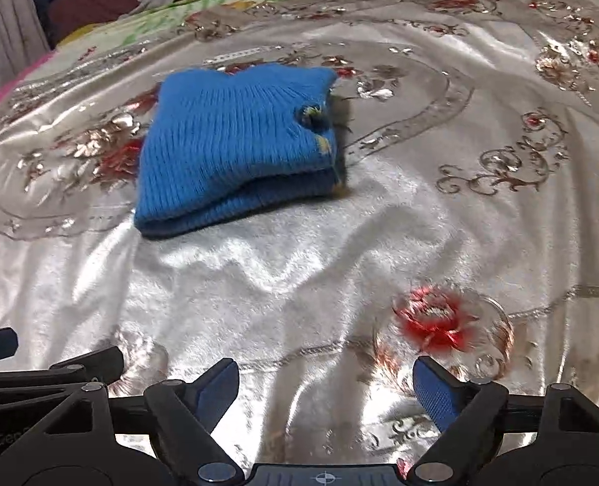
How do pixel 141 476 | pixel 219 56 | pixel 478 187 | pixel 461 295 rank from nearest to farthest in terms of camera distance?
pixel 141 476 < pixel 461 295 < pixel 478 187 < pixel 219 56

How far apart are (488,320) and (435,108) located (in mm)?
238

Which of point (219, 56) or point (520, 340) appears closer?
point (520, 340)

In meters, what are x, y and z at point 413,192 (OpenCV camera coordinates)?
(0.084, -0.038, 0.264)

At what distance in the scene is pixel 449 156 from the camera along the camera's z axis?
284 mm

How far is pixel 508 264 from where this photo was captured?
0.21 metres

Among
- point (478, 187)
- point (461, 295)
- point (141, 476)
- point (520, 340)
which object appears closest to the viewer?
point (141, 476)

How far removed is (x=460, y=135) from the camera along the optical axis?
0.990 feet

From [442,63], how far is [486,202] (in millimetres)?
292

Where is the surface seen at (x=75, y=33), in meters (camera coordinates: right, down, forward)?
(-1.273, -1.194, 1.547)

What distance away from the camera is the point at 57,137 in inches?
18.27

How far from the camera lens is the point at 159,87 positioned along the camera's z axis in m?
0.50

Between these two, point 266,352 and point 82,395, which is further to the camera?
point 266,352

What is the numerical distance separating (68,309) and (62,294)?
0.02 m

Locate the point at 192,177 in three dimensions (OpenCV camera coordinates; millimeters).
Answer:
(-80, -50, 266)

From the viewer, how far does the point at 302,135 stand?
0.27 meters

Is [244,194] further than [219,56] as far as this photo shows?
No

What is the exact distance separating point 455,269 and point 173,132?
0.25 meters

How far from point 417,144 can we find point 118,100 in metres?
0.47

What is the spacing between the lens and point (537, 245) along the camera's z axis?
8.47 inches

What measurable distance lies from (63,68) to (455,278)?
113.3cm

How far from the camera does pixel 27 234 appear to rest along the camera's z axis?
31.2 centimetres

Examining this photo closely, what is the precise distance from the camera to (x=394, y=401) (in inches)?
6.87
